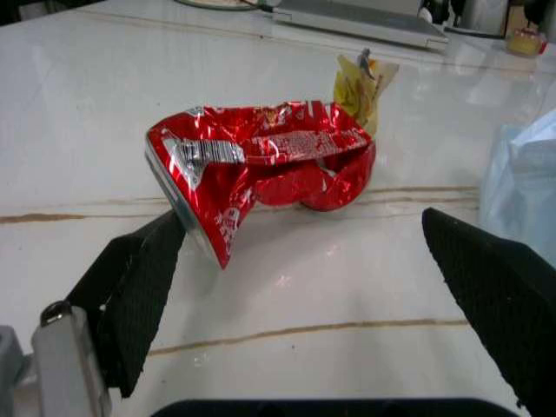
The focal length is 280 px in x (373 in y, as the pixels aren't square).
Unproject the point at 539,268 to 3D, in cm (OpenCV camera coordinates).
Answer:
(7.3, 1.1, 7.6)

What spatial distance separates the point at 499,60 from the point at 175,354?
64.6 centimetres

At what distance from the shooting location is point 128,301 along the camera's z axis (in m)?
0.08

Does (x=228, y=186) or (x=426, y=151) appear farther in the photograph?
(x=426, y=151)

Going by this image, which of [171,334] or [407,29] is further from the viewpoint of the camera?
[407,29]

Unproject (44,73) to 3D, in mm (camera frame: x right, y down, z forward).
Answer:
(-241, -110, 293)

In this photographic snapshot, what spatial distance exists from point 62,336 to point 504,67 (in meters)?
0.64

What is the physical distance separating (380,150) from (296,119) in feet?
0.41

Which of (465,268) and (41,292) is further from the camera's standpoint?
(41,292)

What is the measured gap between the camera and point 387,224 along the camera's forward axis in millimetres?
188

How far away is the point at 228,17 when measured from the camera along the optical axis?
0.52 metres

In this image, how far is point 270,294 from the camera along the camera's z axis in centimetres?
14.6

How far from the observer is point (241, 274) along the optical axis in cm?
15.3

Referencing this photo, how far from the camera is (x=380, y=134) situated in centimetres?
27.2

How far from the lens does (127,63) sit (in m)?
0.33

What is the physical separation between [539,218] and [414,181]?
0.271 ft

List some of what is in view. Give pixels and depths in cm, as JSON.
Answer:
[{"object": "pale-blue mask", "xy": [521, 182], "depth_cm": 16.2}, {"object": "crumpled red wrapper", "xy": [261, 169], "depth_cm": 13.8}, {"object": "yellow wrapper", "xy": [365, 82], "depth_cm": 20.9}]

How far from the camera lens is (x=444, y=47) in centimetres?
48.9
